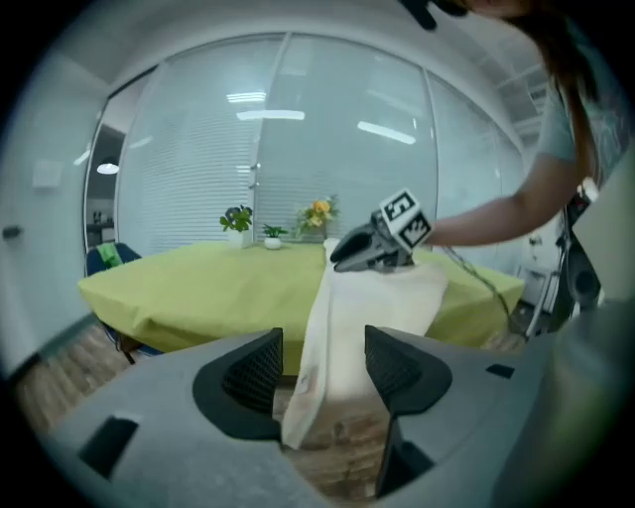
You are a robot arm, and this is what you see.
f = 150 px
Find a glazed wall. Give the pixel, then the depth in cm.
<297, 160>, 65.6 centimetres
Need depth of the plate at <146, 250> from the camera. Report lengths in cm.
I'd need a view that shows the plate, and this one doesn't.
